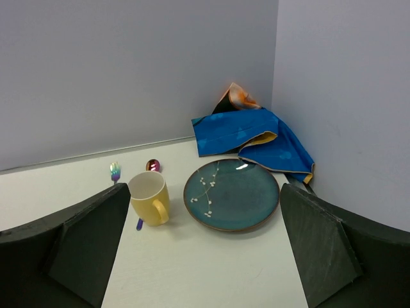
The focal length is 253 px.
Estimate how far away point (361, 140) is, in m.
0.42
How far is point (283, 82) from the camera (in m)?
0.66
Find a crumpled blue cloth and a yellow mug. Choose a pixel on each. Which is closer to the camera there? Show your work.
Crumpled blue cloth: at (253, 131), depth ≈ 64.1 cm
Yellow mug: at (151, 198), depth ≈ 47.2 cm
Comparison: 47.2 < 64.1
Closer: yellow mug
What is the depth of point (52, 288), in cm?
7.7
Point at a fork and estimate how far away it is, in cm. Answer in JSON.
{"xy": [116, 171], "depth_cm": 69.2}
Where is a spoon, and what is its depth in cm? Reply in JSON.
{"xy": [152, 165], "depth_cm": 66.9}
